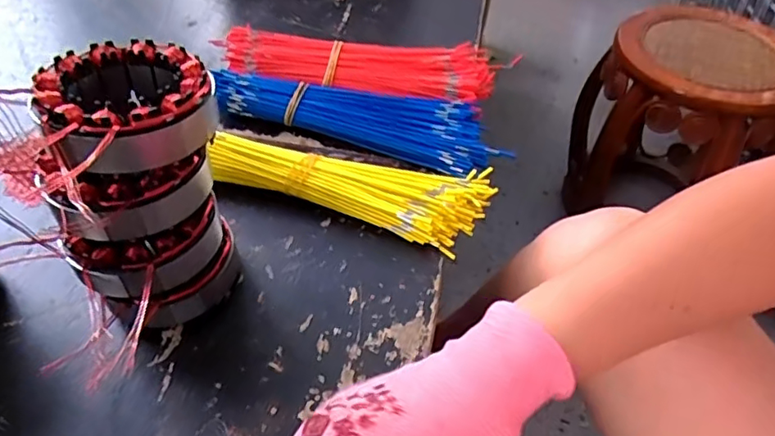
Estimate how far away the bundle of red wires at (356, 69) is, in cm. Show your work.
Endpoints: (219, 46), (503, 67)
Actual size ~ 27.4 cm
Size in pixels = sqrt((503 - 219)**2 + (67 - 46)**2) = 285 px
Focal length ~ 570 px
Depth = focal length * actual size / size in pixels = 570 * 27.4 / 285 = 54.8 cm
